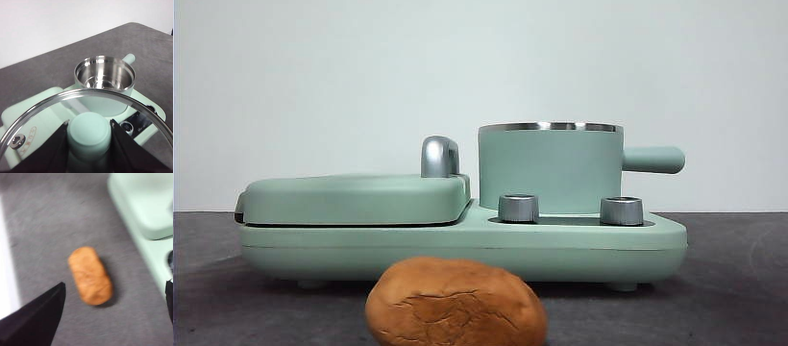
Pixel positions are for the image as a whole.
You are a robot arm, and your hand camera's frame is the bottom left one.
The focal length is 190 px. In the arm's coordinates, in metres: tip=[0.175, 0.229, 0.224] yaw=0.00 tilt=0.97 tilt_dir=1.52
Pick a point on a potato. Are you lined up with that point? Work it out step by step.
Potato: at (90, 275)
Where the gripper would land if it went straight down: (103, 337)
Error right in the image ≈ -0.024 m
Error up in the image ≈ 0.078 m
Image right, in the arm's axes = (cos(yaw), sin(yaw)) = (cos(0.00), sin(0.00)) = (1.000, 0.000)
Image up, in the arm's axes = (-sin(yaw), cos(yaw)) = (0.000, 1.000)
Move = error right × image right + error up × image up = -0.024 × (1.000, 0.000) + 0.078 × (0.000, 1.000) = (-0.024, 0.078) m
Goal = tip + move = (0.175, 0.229) + (-0.024, 0.078) = (0.151, 0.307) m
Distance to move = √((-0.024)² + 0.078²) = 0.082 m
Lined up (within 0.02 m)? 0.082 ≥ 0.02, so no
